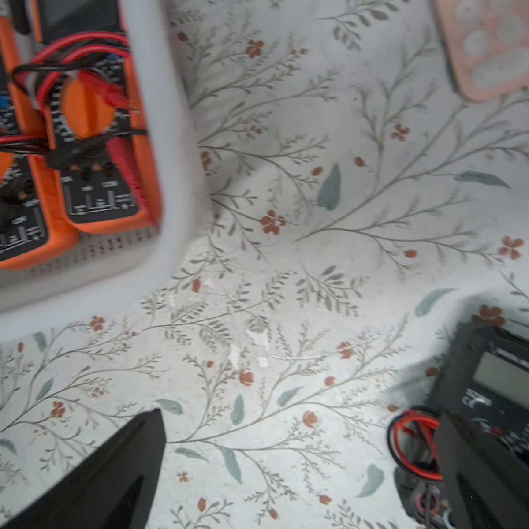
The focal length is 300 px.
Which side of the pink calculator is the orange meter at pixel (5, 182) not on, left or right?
right
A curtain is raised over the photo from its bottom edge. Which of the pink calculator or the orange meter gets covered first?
the orange meter
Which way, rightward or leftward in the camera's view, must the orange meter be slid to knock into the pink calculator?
rightward
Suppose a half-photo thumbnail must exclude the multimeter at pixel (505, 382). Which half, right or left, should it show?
left
